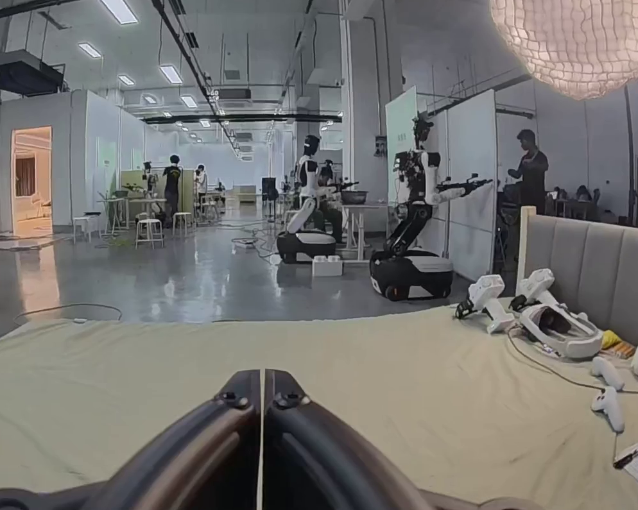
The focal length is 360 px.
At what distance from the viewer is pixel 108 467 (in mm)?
481

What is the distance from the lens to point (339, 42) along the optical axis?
6.830 metres

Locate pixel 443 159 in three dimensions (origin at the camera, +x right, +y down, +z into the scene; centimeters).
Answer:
(142.9, -104.9, 390.6)

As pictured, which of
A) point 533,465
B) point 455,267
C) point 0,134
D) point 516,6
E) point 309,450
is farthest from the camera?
point 0,134

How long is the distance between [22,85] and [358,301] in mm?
7077

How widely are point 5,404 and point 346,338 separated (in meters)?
0.958

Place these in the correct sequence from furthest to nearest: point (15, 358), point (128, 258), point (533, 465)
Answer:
point (128, 258)
point (15, 358)
point (533, 465)

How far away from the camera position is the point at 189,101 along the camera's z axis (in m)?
7.059

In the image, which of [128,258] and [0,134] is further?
[0,134]

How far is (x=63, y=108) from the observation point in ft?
17.939

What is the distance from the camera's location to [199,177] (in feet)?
22.937

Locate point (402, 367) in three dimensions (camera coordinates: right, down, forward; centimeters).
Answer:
(22.5, 30.0, 93.4)

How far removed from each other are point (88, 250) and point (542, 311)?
5.604 metres

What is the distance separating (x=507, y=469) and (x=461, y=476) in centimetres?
8.9

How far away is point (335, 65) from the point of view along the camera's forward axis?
709.3 centimetres

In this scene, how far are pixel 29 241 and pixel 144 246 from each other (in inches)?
90.55

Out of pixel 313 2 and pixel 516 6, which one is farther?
pixel 313 2

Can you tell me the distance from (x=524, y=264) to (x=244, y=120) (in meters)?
6.903

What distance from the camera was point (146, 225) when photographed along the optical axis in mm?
5613

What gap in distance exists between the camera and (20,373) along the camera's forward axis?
0.693m

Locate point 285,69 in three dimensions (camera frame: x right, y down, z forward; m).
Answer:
(-0.703, -4.353, 7.786)

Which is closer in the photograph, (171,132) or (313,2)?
(313,2)

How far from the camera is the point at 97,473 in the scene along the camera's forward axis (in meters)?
0.461
